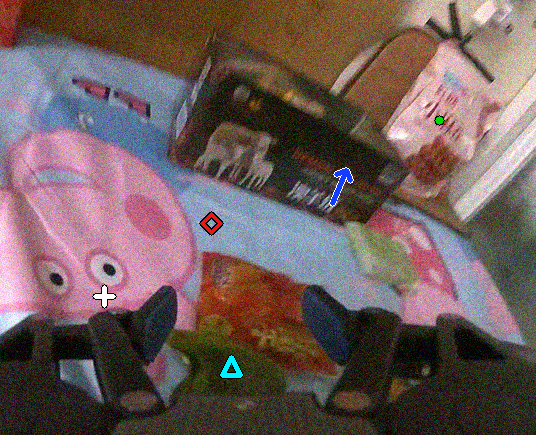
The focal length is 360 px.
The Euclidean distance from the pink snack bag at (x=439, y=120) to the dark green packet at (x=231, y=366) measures 45 cm.
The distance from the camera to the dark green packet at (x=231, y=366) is 15 cm.
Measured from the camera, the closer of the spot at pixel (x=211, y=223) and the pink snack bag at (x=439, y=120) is the spot at pixel (x=211, y=223).
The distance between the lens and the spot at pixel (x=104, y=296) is 16 cm.
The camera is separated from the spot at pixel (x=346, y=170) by 29 cm.
